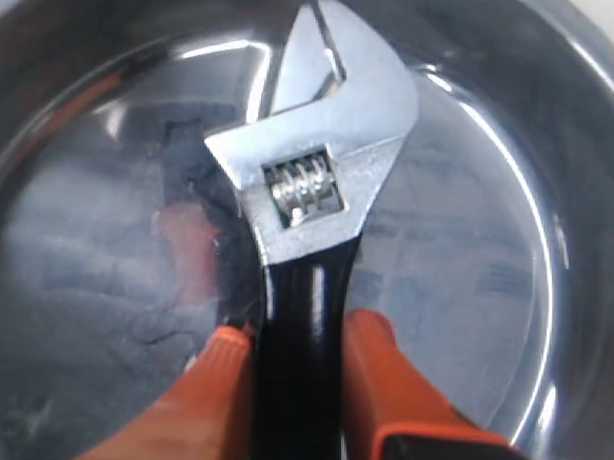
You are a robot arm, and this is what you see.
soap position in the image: not in this picture
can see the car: false
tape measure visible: false
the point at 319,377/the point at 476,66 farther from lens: the point at 476,66
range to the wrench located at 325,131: 11.0 centimetres
